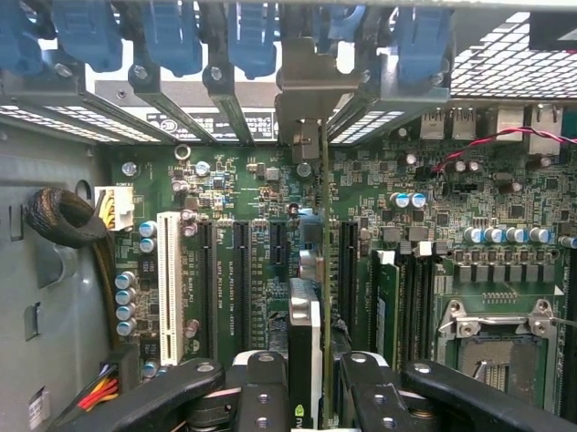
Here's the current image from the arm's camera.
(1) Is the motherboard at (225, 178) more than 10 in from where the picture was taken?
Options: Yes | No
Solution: No
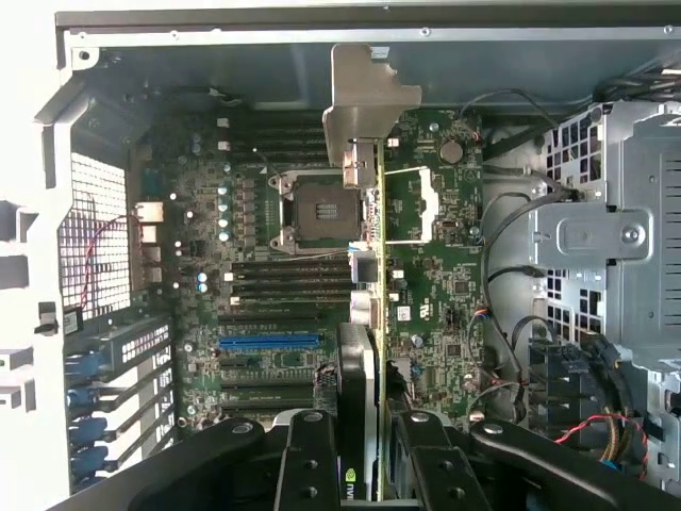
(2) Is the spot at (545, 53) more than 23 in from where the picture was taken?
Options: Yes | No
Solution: No
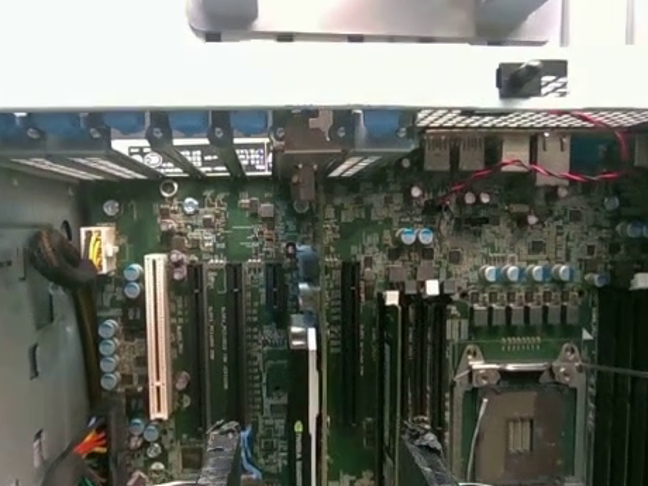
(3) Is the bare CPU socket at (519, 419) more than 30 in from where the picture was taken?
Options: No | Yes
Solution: No
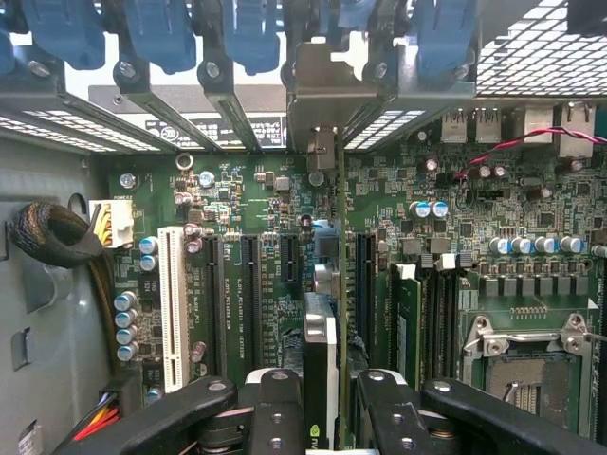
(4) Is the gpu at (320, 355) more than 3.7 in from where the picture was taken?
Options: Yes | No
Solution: Yes
